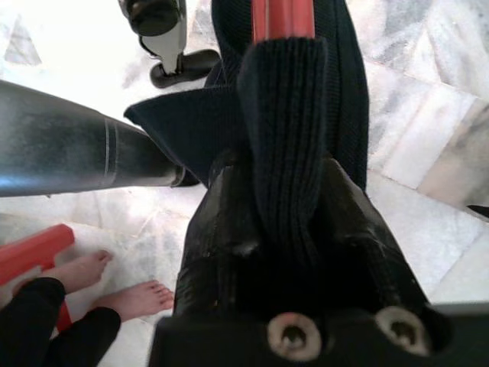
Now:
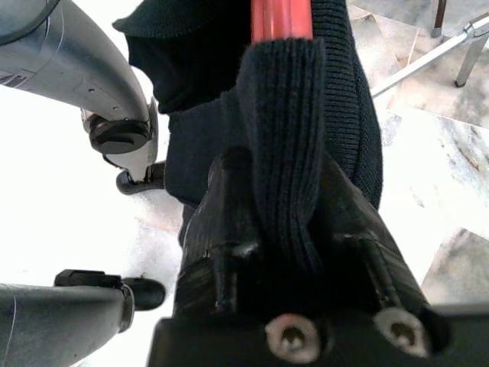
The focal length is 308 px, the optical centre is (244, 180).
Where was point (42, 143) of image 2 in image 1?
[75, 44]
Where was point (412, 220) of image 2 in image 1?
[435, 98]
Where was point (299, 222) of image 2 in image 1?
on the gripper
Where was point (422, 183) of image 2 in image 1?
[451, 58]
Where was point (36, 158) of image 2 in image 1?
[73, 60]
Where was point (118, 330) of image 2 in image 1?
[170, 183]
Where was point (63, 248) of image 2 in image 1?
hidden
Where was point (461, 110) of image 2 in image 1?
out of view
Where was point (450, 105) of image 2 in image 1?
out of view
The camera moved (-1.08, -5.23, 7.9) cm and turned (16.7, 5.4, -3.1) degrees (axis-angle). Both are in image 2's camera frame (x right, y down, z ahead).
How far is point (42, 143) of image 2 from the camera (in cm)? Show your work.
Match in image 1: (75, 44)
Lens distortion: small
Without the rotation = (75, 44) rotated by (-16.7, -5.4, 3.1) degrees = (57, 128)
Shift in x = 57 - 42 = 15 px
Pixels from centre = 57 - 244 = -187 px
Depth = (focal length * move right - pixels from centre * move ahead) / shift = (308 * (-1.08) - (-187) * 7.9) / 15 = (-332.64 - (-1477.3)) / 15 = 1144.66 / 15 = 76.3 cm
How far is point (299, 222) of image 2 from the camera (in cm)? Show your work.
Match in image 1: it moves with the camera, so can't triangulate
Estimated depth: about 5.9 cm
